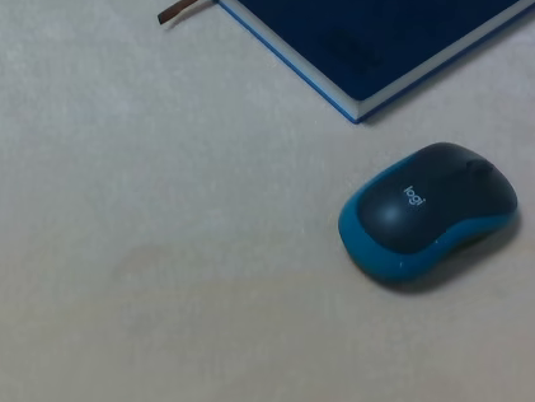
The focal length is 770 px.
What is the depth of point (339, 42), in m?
0.47
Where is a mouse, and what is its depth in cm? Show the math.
Location: (427, 213)
Edges: (350, 254), (495, 167)
Apparent size = sqrt((495 - 350)**2 + (254 - 167)**2) = 169 px
Actual size ~ 8.7 cm
Depth = focal length * actual size / apparent size = 770 * 8.7 / 169 = 39.6 cm
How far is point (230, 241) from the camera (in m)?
0.41
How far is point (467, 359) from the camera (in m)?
0.37
